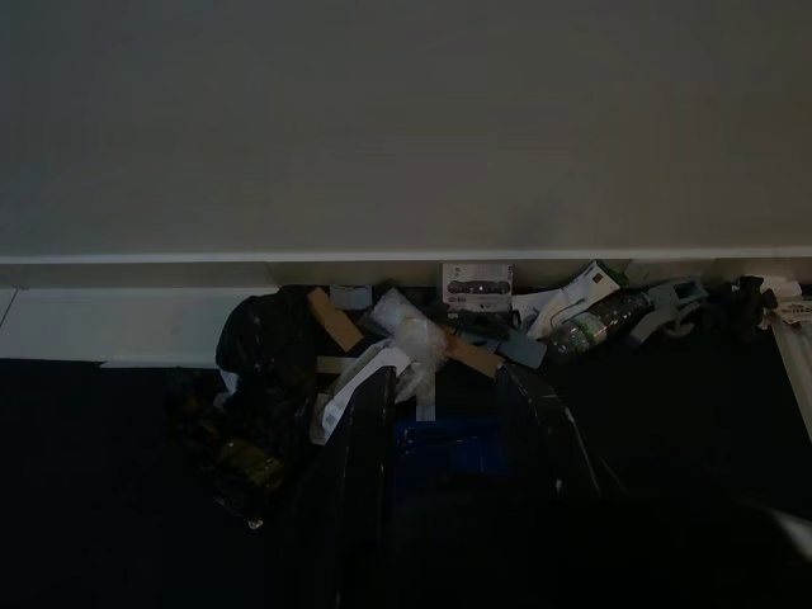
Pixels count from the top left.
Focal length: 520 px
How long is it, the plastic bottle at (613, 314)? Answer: 18.2 cm
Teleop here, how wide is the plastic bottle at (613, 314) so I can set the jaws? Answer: 5.2 cm
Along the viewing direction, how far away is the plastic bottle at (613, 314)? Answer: 80.3 cm
